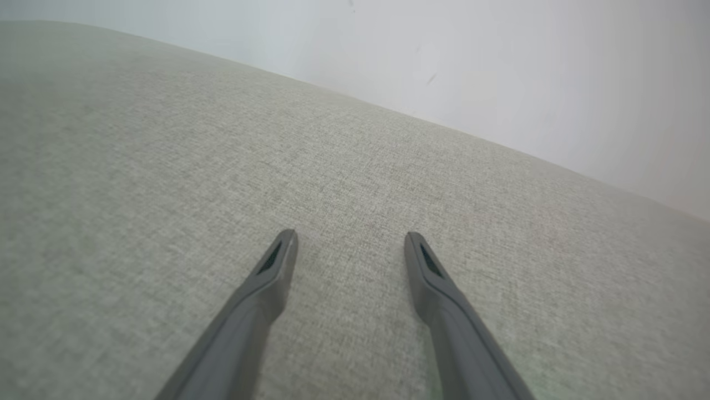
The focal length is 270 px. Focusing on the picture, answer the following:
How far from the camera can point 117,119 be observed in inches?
5.51

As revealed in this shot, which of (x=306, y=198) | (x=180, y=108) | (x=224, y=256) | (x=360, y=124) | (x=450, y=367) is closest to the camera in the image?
(x=450, y=367)

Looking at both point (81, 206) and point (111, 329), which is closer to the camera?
point (111, 329)

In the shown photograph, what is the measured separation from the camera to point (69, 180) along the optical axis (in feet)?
0.339

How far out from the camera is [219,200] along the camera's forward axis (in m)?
0.109

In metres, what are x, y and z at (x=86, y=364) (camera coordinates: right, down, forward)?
(-0.066, 0.041, 0.064)

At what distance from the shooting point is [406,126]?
208mm

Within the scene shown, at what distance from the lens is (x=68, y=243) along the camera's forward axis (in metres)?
0.086

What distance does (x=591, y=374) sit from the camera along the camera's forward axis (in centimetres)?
8.5

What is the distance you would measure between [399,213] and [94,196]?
12.2 cm

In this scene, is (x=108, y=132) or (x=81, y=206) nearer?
(x=81, y=206)

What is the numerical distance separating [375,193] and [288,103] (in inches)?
4.30

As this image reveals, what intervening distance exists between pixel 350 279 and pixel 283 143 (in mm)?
91

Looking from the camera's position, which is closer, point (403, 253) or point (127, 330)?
point (127, 330)

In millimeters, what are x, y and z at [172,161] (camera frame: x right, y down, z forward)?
(-81, -17, 121)

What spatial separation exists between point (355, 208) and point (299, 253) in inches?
1.37

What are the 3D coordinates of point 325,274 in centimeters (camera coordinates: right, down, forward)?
(-0.9, 2.6, 9.3)

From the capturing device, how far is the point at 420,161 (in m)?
0.167

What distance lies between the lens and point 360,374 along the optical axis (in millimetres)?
72

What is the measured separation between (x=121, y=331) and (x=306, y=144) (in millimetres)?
114

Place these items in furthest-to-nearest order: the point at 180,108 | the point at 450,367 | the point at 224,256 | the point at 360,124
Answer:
the point at 360,124 > the point at 180,108 > the point at 224,256 > the point at 450,367

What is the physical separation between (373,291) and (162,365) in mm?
61

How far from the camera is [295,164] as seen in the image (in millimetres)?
139
